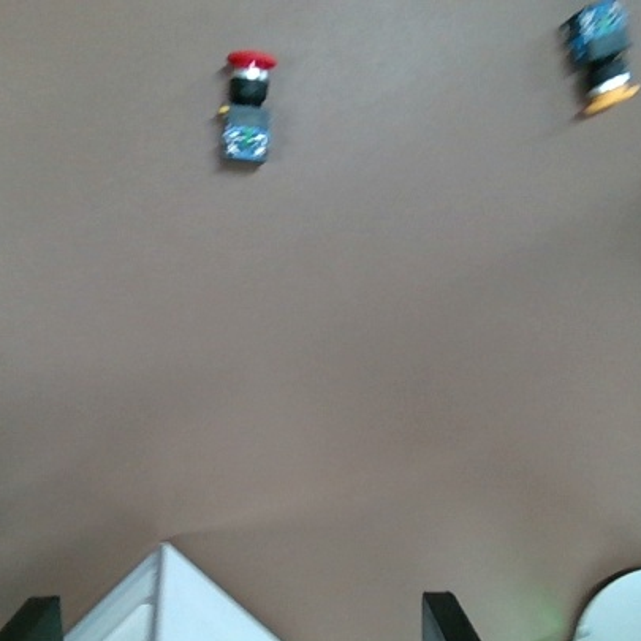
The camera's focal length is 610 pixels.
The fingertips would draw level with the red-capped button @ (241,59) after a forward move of 32.2 cm.
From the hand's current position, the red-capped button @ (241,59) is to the left.
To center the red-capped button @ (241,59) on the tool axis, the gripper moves 1.7 cm to the left and 26.5 cm up.
